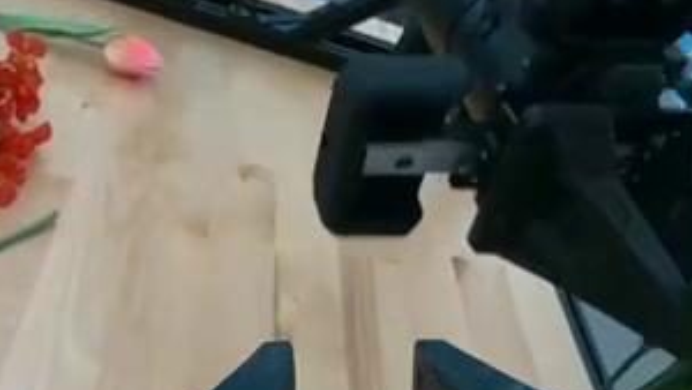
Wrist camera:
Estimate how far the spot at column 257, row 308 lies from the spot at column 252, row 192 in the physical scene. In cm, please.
Approximately 12 centimeters.
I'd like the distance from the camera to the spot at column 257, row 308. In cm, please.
The spot at column 257, row 308 sits about 46 centimeters away.
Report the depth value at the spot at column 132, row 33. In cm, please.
The camera is 67 centimeters from the spot at column 132, row 33.
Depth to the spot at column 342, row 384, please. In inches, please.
About 17 inches.
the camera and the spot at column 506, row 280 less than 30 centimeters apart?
Nope
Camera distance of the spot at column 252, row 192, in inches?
Maybe 22 inches.
